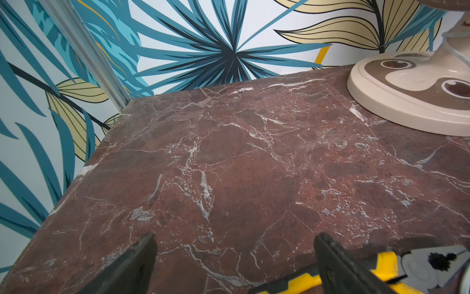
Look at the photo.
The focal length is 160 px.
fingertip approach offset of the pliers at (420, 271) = 0.009 m.
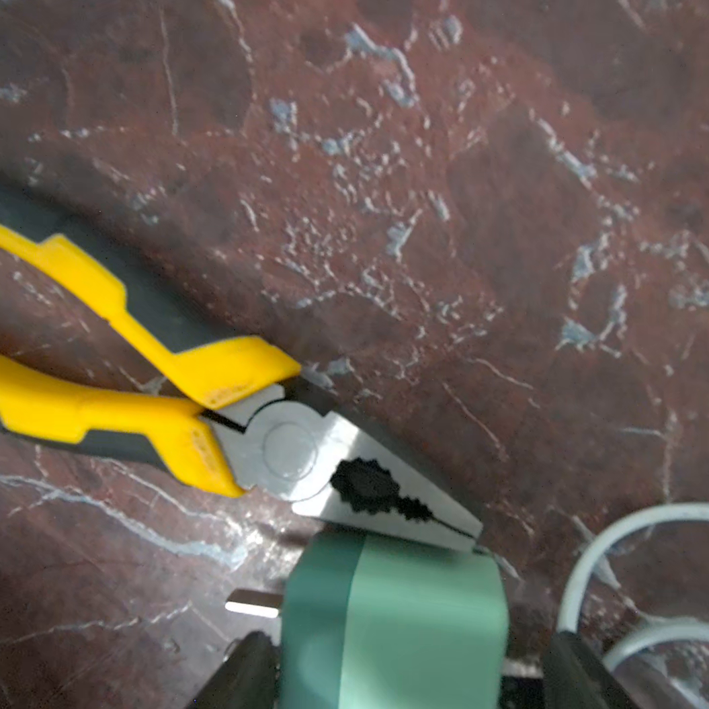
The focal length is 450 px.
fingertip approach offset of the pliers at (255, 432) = 0.022 m.
